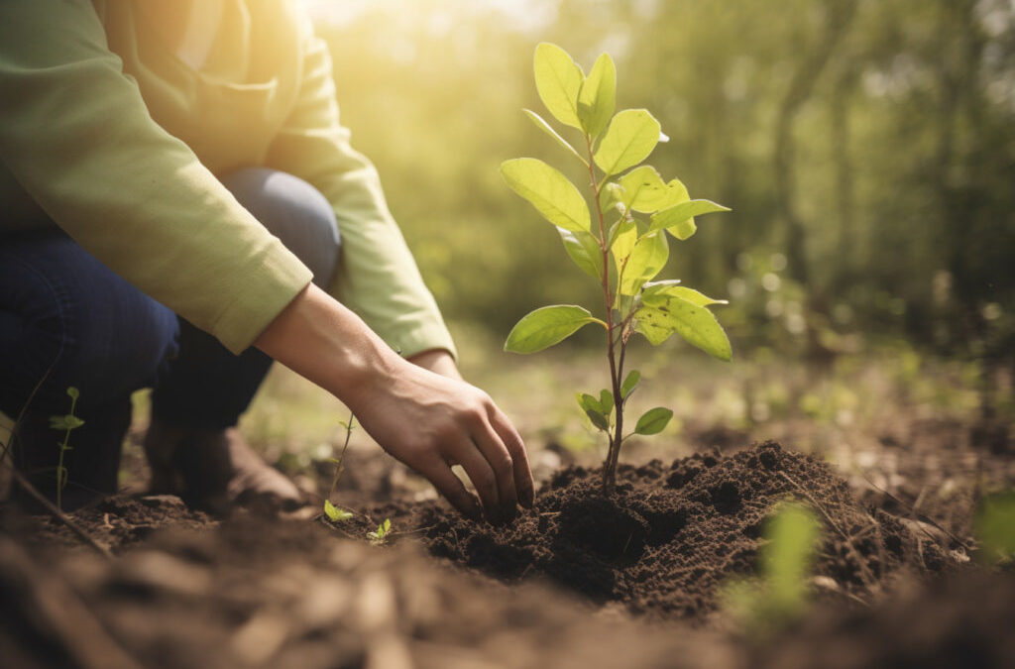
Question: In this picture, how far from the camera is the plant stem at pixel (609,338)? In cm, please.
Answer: 59.7

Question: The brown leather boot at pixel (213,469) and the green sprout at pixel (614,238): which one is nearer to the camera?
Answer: green sprout

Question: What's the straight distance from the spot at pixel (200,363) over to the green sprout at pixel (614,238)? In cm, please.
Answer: 50.6

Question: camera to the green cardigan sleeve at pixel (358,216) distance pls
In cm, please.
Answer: 81.8

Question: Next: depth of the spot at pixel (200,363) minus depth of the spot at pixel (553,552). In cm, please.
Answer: 29.9

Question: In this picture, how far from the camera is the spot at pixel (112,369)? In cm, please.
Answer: 67.2

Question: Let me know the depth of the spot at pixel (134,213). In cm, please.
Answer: 51.6

